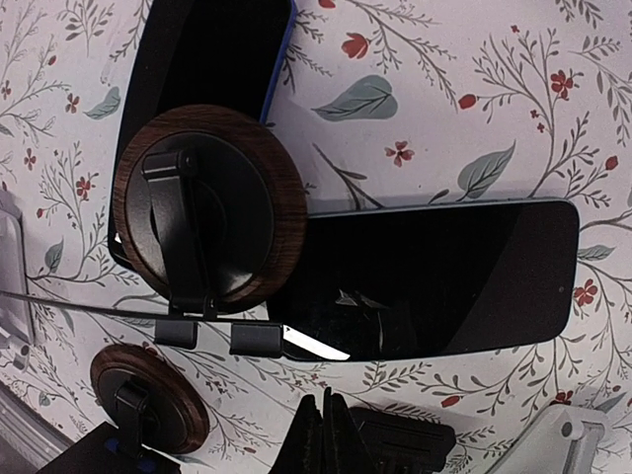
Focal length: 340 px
### What depth does the camera see the spot at x=202, y=139 at (mm)?
121 millimeters

### For this image, is the spot at x=522, y=196 less than 200 millimeters away from the camera?
yes

### Along the viewing direction, how far away is the spot at x=219, y=196 (mm)?
125 millimeters

### Need depth of the spot at x=528, y=57 from the camera. (Unit: mm)
115 millimeters

### Give me the range from the camera to the spot at x=229, y=167. (Unit: mm)
123 millimeters

### distance camera the spot at x=604, y=197
(Unit: mm)
123 millimeters

